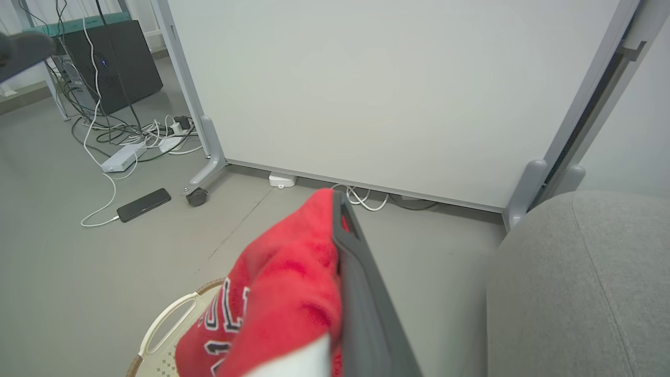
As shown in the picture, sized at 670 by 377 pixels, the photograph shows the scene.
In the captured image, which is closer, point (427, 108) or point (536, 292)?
point (536, 292)

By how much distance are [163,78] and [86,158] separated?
1.274 metres

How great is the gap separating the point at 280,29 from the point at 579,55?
1.955 ft

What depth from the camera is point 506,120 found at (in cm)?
53.9

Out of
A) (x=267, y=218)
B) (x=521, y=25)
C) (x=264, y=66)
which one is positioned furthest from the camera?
(x=267, y=218)

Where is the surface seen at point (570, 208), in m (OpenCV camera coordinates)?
(0.320, 0.029, 0.332)

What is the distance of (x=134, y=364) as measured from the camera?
0.350 metres

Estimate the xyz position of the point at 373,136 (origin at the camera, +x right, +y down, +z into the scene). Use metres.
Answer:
(0.107, -0.132, 0.669)

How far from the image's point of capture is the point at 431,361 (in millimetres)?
472

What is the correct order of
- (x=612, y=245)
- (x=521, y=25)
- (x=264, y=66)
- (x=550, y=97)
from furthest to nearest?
1. (x=264, y=66)
2. (x=550, y=97)
3. (x=521, y=25)
4. (x=612, y=245)

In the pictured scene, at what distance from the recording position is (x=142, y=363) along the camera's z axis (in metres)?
0.360

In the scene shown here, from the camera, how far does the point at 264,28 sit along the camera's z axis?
23.24 inches

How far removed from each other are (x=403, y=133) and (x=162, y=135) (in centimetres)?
114.8

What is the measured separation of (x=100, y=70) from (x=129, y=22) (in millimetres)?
395

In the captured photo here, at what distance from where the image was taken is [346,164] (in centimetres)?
75.4

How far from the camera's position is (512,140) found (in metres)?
0.560

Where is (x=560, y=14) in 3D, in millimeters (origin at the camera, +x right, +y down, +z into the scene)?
(388, -294, 409)

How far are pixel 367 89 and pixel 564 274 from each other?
19.53 inches

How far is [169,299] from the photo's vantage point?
586 mm

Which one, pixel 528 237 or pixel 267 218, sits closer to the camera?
pixel 528 237

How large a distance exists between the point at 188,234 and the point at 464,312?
0.746m

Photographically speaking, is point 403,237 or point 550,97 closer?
point 550,97

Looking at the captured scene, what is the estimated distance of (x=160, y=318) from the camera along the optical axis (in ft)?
1.265
